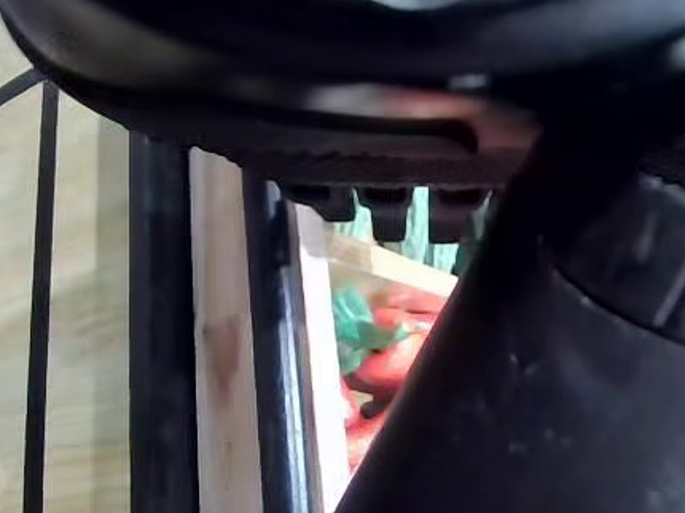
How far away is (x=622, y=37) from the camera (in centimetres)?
4.4

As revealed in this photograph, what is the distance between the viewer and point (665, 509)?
4.4cm

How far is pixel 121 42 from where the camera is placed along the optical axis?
0.172 feet

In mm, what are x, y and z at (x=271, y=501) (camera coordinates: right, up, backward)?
(-29, -99, -191)

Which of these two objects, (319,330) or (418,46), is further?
(319,330)

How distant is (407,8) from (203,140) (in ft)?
0.111

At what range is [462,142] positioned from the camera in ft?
0.193

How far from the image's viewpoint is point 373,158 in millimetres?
67

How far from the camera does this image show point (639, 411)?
45 millimetres

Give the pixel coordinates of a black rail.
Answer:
[161,403]

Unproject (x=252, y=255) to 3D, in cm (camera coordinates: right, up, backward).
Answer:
(-4.1, 0.0, -22.6)

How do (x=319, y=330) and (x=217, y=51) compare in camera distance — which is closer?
(x=217, y=51)

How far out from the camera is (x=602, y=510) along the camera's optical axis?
0.044 metres

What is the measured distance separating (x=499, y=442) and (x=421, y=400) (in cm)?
1.0

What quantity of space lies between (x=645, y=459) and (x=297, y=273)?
18.2cm

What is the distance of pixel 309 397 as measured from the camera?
0.199 meters

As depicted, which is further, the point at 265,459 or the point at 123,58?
the point at 265,459

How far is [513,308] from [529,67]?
2.5cm
